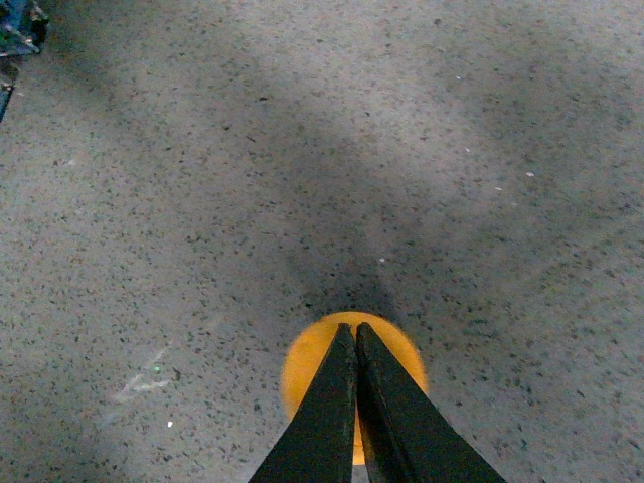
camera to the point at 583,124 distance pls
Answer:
17.7 cm
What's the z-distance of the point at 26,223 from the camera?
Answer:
23.5 cm
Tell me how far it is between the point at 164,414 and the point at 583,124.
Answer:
23.4 cm
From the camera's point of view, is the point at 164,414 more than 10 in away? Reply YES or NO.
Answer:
NO
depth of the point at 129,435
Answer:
18.9 cm
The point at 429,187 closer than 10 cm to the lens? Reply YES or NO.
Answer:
NO
